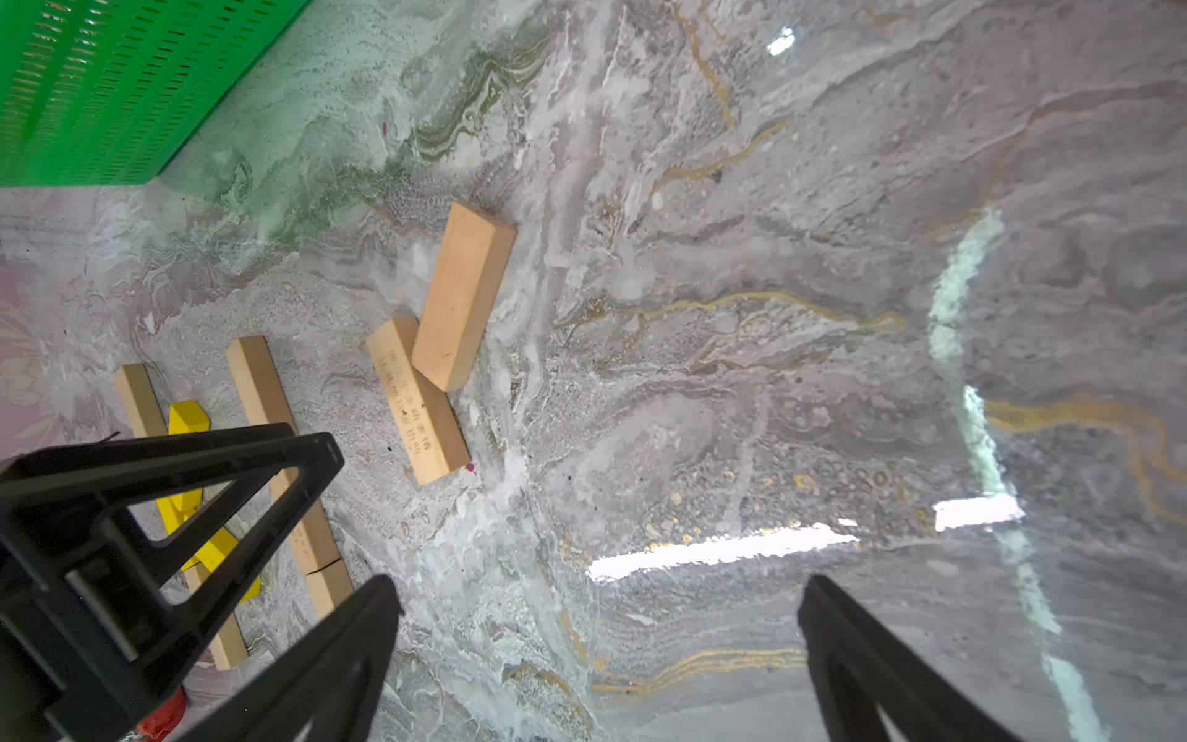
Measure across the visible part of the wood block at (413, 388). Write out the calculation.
True span ≈ 7.4 cm
Edge pixels: (389, 320), (444, 475)
Apparent span = √((444 − 389)² + (475 − 320)²) = 164 px
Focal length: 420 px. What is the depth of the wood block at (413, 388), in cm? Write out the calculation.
Depth = focal length × true span ÷ apparent span = 420 × 7.4 ÷ 164 = 19.0 cm
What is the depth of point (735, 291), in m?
0.139
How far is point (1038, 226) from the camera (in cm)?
10.4
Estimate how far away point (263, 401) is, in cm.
27.0
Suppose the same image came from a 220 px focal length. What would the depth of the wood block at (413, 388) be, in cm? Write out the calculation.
Depth = focal length × true span ÷ apparent span = 220 × 7.4 ÷ 164 = 9.9 cm
